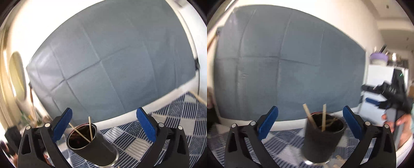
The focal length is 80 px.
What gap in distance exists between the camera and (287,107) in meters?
0.373

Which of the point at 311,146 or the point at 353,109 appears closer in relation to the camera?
the point at 311,146

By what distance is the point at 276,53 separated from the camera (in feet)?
0.994

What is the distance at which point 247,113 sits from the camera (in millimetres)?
277

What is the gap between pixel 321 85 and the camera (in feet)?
1.443

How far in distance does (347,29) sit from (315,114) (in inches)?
26.03

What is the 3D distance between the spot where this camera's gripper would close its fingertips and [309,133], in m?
0.081

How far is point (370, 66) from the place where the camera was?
2.281ft

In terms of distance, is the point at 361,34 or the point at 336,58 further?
the point at 361,34

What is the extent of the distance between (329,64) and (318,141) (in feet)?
1.298

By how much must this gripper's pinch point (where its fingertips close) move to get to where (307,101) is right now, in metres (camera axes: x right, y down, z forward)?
(-0.014, 0.054, 0.289)

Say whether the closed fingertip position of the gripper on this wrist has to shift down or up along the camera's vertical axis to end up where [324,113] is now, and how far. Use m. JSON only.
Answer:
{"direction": "down", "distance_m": 0.053}

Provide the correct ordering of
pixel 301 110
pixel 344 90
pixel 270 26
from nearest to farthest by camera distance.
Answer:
pixel 270 26, pixel 301 110, pixel 344 90

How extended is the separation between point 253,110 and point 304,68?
0.325 meters

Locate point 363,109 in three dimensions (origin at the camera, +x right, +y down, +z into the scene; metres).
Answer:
(0.617, 0.296, 0.744)

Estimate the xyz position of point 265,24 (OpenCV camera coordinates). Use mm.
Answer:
(-204, -271, 245)

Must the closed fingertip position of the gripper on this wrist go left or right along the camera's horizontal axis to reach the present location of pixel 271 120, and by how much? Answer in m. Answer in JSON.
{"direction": "left", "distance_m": 0.047}

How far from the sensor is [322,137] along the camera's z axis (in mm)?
139

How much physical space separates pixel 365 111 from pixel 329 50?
778mm

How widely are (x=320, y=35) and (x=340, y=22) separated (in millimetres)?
268

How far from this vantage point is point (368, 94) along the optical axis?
709 mm

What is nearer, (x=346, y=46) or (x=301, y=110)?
(x=301, y=110)

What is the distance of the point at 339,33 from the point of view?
448 millimetres

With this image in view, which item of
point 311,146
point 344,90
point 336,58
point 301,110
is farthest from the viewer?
point 344,90

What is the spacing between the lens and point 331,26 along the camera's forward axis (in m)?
0.408

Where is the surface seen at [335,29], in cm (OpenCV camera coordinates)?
(16.9, -37.1, 42.5)

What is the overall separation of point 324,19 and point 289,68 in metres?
0.390
